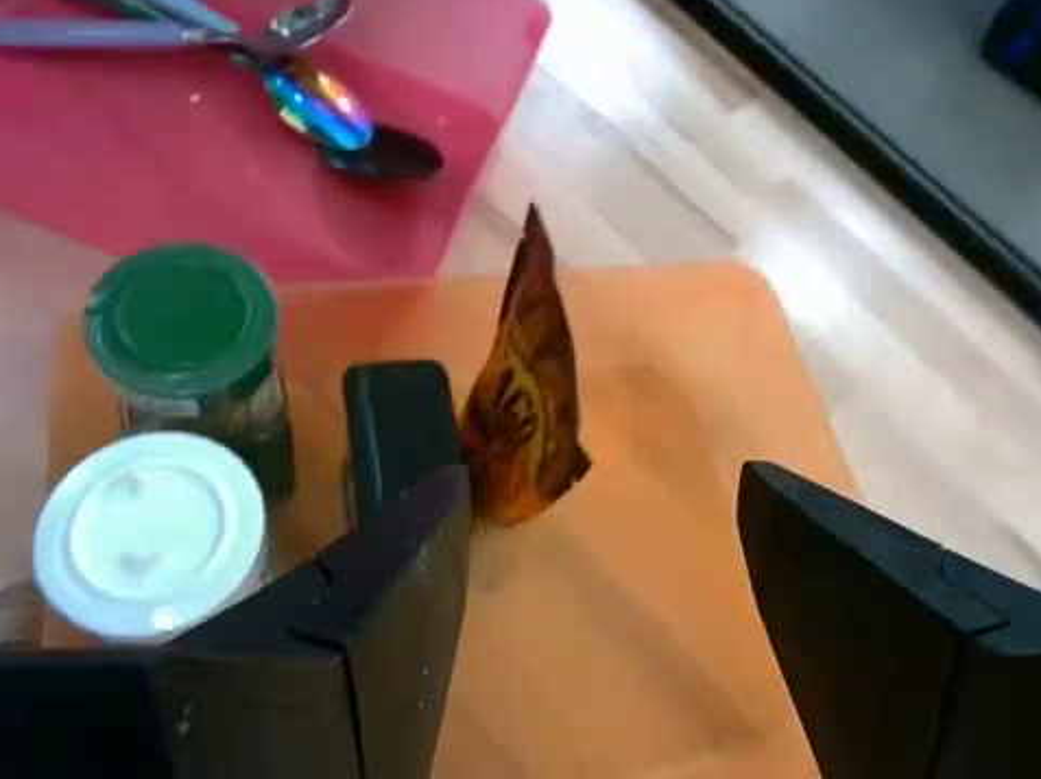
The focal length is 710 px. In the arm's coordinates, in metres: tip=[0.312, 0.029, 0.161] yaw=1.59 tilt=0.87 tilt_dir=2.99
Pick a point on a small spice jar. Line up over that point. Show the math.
Small spice jar: at (180, 328)
Going straight down, the gripper lands at: (491, 655)
Gap right in the picture: about -0.093 m
Gap up in the picture: about 0.058 m
Picture right, in the arm's axes = (cos(yaw), sin(yaw)) = (cos(1.59), sin(1.59)) = (-0.019, 1.000)
Picture up, in the arm's axes = (-sin(yaw), cos(yaw)) = (-1.000, -0.019)
Move = gap right * picture right + gap up * picture up = -0.093 * (-0.019, 1.000) + 0.058 * (-1.000, -0.019) = (-0.056, -0.094) m
Target = tip + move = (0.312, 0.029) + (-0.056, -0.094) = (0.256, -0.065) m
Length of the move = sqrt((-0.056)^2 + (-0.094)^2) = 0.109 m
Already lined up (within 0.02 m)? 0.109 >= 0.02, so no
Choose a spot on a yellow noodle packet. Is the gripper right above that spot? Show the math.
Yellow noodle packet: at (520, 422)
Going straight down, the gripper lands at: (491, 655)
Gap right in the picture: about -0.003 m
Gap up in the picture: about 0.059 m
Picture right, in the arm's axes = (cos(yaw), sin(yaw)) = (cos(1.59), sin(1.59)) = (-0.019, 1.000)
Picture up, in the arm's axes = (-sin(yaw), cos(yaw)) = (-1.000, -0.019)
Move = gap right * picture right + gap up * picture up = -0.003 * (-0.019, 1.000) + 0.059 * (-1.000, -0.019) = (-0.059, -0.004) m
Target = tip + move = (0.312, 0.029) + (-0.059, -0.004) = (0.253, 0.025) m
Length of the move = sqrt((-0.059)^2 + (-0.004)^2) = 0.059 m
Lined up (within 0.02 m)? 0.059 >= 0.02, so no
